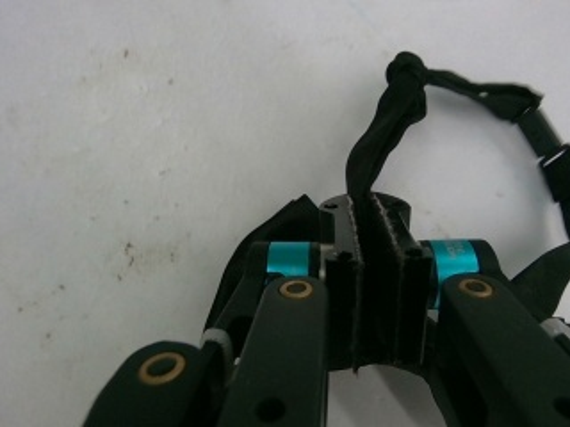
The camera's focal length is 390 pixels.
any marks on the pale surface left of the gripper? Yes, it has scattered small brownish specks and smudges.
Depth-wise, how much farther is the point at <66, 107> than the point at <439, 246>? 0.064m
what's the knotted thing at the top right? a black strap
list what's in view A black two-jaw gripper with teal parts and brass-coloured rings, and a black fabric strap or item with a buckle, on a pale surface.
